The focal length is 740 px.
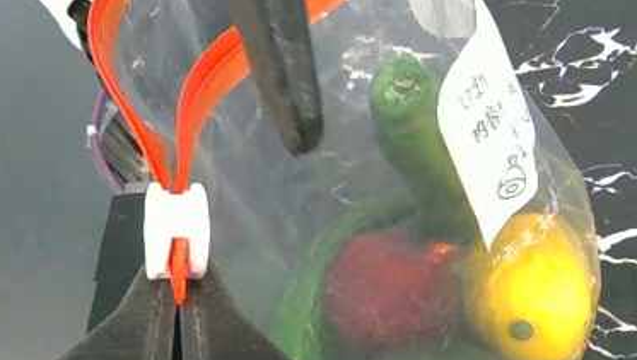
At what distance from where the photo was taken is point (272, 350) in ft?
0.30

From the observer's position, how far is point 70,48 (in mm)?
600

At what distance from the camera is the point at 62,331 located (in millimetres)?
459

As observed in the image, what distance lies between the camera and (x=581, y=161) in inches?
16.31

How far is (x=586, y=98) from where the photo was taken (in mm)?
432

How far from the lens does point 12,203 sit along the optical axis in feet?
1.75

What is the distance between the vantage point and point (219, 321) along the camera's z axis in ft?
0.33

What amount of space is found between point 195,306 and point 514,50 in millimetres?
389

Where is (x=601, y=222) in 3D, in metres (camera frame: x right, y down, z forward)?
(0.137, 0.021, 0.395)

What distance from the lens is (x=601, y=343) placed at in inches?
14.39

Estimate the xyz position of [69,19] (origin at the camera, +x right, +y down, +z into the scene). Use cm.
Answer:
(-13.0, -8.4, 36.8)

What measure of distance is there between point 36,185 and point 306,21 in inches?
18.68

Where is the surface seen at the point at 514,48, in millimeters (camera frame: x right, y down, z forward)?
(113, -78, 462)

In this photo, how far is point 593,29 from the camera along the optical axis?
453 millimetres
